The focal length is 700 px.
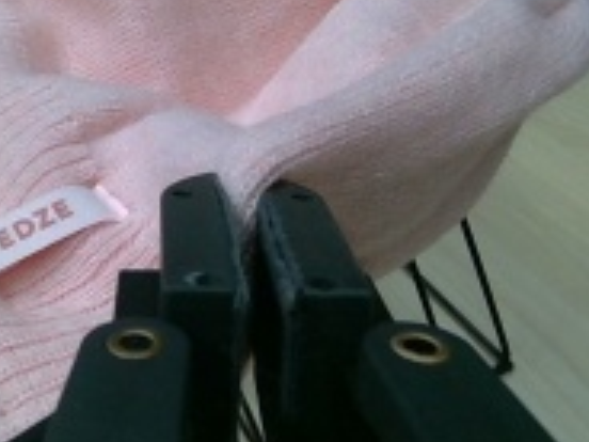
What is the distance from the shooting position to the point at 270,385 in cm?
8.6

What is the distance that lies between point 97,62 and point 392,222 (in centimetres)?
8.8

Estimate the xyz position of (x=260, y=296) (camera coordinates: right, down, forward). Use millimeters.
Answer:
(-5, 10, 93)

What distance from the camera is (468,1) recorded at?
16.8 centimetres

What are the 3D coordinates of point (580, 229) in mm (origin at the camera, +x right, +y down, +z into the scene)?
(154, 3, 418)

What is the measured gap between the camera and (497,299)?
1.275 ft

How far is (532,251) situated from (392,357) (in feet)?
1.176

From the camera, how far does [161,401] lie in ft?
0.200

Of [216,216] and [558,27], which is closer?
[216,216]

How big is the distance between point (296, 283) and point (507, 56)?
0.300 feet

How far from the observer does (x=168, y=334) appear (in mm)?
70

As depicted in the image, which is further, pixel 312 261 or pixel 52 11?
pixel 52 11

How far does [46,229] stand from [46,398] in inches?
1.51

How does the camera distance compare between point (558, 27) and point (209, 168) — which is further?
point (558, 27)

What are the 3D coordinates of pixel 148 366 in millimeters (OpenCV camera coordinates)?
(-14, 14, 65)

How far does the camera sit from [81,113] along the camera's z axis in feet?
0.517

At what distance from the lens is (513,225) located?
1.388 feet

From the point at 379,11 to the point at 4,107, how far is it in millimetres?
93

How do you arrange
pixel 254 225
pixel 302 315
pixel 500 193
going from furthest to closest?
pixel 500 193 → pixel 254 225 → pixel 302 315

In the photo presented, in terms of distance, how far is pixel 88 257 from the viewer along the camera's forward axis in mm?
135

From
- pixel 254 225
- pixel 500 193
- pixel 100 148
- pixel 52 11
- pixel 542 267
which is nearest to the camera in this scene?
pixel 254 225

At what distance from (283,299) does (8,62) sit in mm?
128

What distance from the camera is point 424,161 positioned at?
14.5cm
